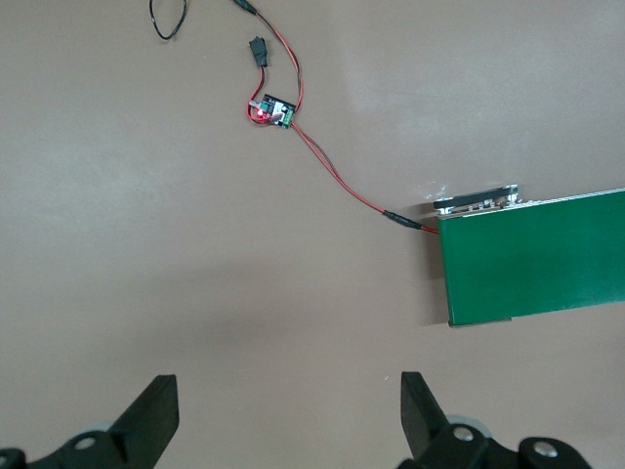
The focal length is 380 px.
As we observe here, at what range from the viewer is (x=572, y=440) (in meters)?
0.611

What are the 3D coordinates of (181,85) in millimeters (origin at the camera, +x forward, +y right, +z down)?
(556, -199, -226)

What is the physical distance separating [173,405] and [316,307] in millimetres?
457

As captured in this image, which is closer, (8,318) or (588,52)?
(588,52)

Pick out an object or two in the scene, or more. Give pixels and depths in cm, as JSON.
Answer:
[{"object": "board", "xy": [273, 109], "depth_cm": 54.4}]

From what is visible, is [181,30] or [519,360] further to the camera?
[519,360]

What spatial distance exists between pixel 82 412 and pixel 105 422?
4.4 centimetres

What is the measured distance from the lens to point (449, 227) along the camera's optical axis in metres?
0.502

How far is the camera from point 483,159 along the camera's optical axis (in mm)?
552

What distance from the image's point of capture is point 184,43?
547 mm

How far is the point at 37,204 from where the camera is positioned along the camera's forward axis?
594mm

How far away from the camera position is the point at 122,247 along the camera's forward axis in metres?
0.598

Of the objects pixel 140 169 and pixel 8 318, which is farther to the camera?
pixel 8 318

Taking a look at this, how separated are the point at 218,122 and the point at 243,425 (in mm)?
493

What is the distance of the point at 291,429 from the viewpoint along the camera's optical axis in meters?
0.631

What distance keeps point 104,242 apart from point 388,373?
1.636ft

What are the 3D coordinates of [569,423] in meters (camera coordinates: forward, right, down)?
(0.607, 0.411, 0.299)

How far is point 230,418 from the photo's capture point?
2.078 feet
